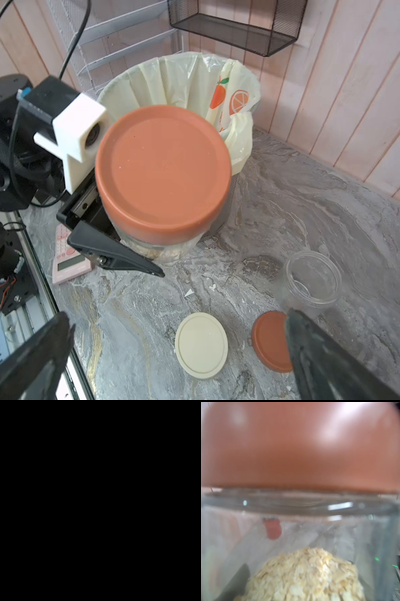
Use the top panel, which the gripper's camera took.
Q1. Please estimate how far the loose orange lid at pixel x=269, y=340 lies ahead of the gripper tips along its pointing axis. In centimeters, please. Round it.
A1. 17 cm

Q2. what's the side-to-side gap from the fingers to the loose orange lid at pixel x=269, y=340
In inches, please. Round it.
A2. right by 6 in

